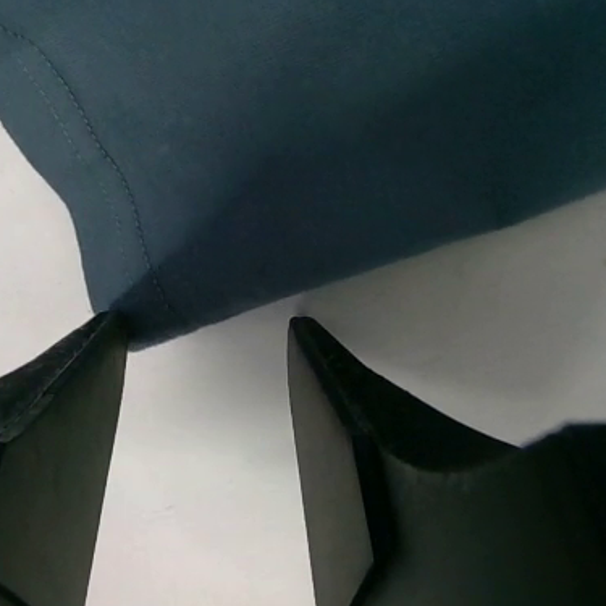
How far the fingers are from the cloth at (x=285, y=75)?
a) 64 mm
b) 100 mm
a
